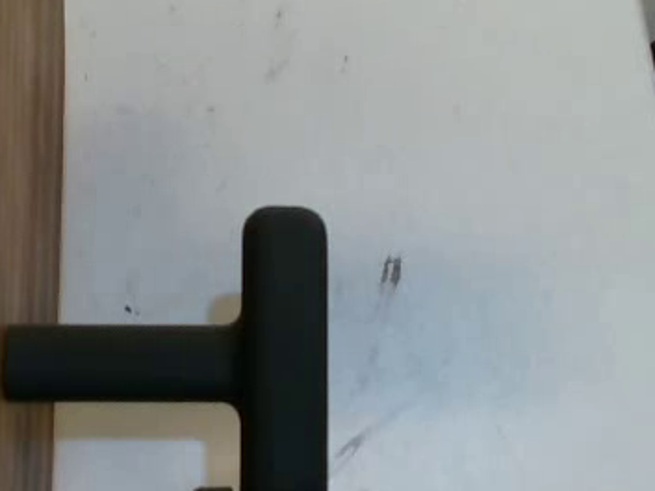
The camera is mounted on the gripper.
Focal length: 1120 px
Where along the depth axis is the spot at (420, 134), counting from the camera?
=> Approx. 0.276 m.
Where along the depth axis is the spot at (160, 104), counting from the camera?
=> Approx. 0.274 m.
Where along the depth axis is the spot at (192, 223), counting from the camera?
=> Approx. 0.268 m.
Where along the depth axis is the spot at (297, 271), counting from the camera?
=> Approx. 0.179 m.
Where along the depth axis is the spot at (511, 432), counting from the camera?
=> Approx. 0.261 m.
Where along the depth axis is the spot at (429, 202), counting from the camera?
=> Approx. 0.272 m.
